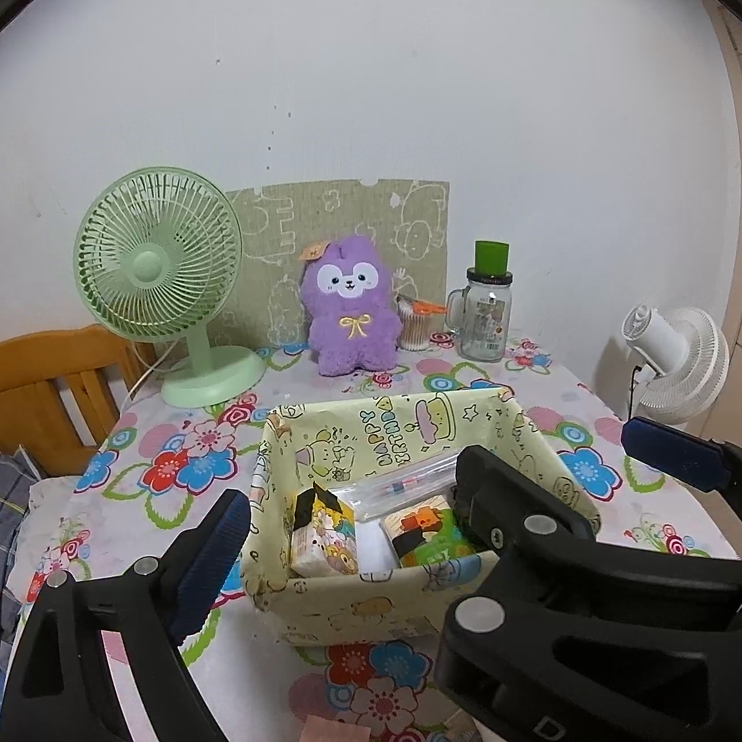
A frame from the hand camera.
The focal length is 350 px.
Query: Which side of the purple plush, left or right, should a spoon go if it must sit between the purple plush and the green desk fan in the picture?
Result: Left.
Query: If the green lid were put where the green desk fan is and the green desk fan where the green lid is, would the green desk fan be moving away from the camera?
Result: Yes.
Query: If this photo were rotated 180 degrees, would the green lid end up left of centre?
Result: Yes.
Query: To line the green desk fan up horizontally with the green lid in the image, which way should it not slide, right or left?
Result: Left.
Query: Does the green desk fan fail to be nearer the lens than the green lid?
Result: No.
